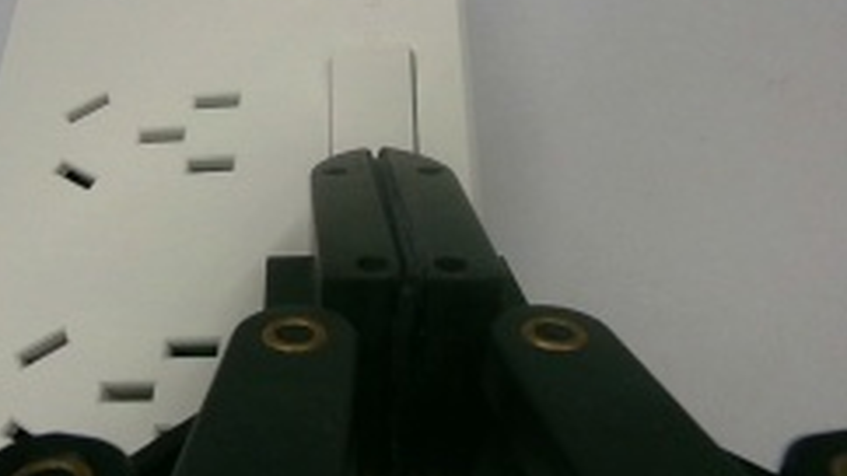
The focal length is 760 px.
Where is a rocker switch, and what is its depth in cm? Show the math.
Pixel: (372, 99)
Edge pixels: (330, 99), (414, 99)
Apparent size = 414 - 330 = 84 px
Real size ≈ 1.4 cm
Depth = focal length * real size / apparent size = 760 * 1.4 / 84 = 12.7 cm
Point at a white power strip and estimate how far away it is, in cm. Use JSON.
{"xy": [159, 148], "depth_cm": 13.1}
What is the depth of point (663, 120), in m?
0.145
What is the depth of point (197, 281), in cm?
11.9
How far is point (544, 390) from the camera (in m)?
0.069
